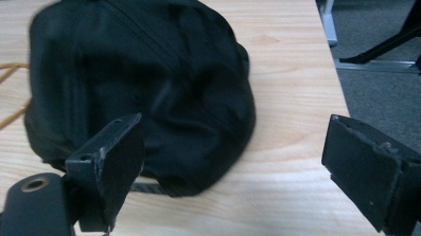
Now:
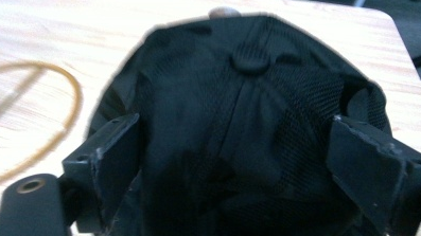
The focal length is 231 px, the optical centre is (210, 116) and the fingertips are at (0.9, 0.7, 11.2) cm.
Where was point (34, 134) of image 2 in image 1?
[5, 110]
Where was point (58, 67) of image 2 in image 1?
[27, 64]
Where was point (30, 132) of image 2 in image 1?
[2, 109]
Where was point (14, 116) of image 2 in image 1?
out of view
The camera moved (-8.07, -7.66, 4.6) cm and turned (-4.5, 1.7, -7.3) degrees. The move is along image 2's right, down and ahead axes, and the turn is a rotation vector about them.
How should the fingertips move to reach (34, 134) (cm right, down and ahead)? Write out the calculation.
In image 1: (5, 110)
Lens distortion: small
Corrected for the turn = (5, 110) rotated by (4.5, -1.7, 7.3) degrees = (-6, 64)
Parallax in y = 64 − 134 = -70 px
Pixels from centre = 64 − 116 = -52 px
Depth = (focal length × move down − pixels from centre × move ahead) ÷ parallax = (231 × (-7.66) − (-52) × 4.6) ÷ (-70) = (-1769.46 − (-239.2)) ÷ (-70) = -1530.26 ÷ (-70) = 21.9 cm
Right of the camera ≈ -16.9 cm
Down from the camera ≈ 1.8 cm
From the fingertips = (right, down, depth) − fingertips = (-16.9, 1.8, 21.9) − (0.9, 0.7, 11.2) = (-17.8, 1.1, 10.7) cm
Would the fingertips close on that exact spot? no
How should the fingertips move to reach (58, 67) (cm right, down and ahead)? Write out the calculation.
In image 1: (27, 64)
Lens distortion: small
Corrected for the turn = (27, 64) rotated by (4.5, -1.7, 7.3) degrees = (20, 18)
Parallax in y = 18 − 67 = -49 px
Pixels from centre = 18 − 116 = -98 px
Depth = (focal length × move down − pixels from centre × move ahead) ÷ parallax = (231 × (-7.66) − (-98) × 4.6) ÷ (-49) = (-1769.46 − (-450.8)) ÷ (-49) = -1318.66 ÷ (-49) = 26.9 cm
Right of the camera = (x − centre x) × depth ÷ focal length = (58 − 210) × 26.9 ÷ 231 = -17.7 cm
Down from the camera = (y − centre y) × depth ÷ focal length = (67 − 116) × 26.9 ÷ 231 = -5.7 cm
From the fingertips = (right, down, depth) − fingertips = (-17.7, -5.7, 26.9) − (0.9, 0.7, 11.2) = (-18.6, -6.4, 15.7) cm
Would the fingertips close on that exact spot? no
